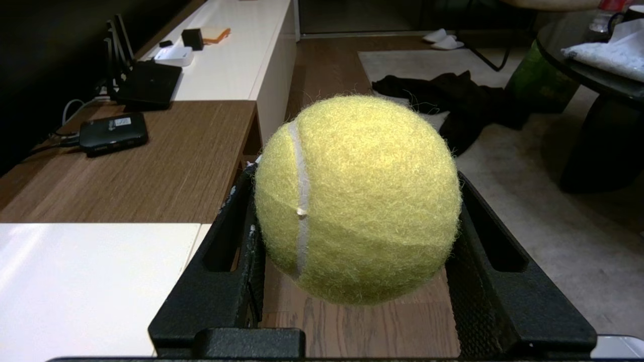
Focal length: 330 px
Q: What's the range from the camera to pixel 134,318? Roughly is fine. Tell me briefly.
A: Roughly 35 centimeters.
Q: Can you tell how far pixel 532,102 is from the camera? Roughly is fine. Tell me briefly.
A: Roughly 142 centimeters from the viewpoint.
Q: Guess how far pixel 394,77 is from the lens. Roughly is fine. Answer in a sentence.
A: Pixel 394,77 sits about 160 centimeters away.
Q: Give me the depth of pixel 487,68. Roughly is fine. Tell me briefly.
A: Around 185 centimeters.
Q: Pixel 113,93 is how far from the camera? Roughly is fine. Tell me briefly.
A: Close to 64 centimeters.
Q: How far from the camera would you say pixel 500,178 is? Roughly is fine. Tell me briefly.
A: Roughly 112 centimeters from the viewpoint.
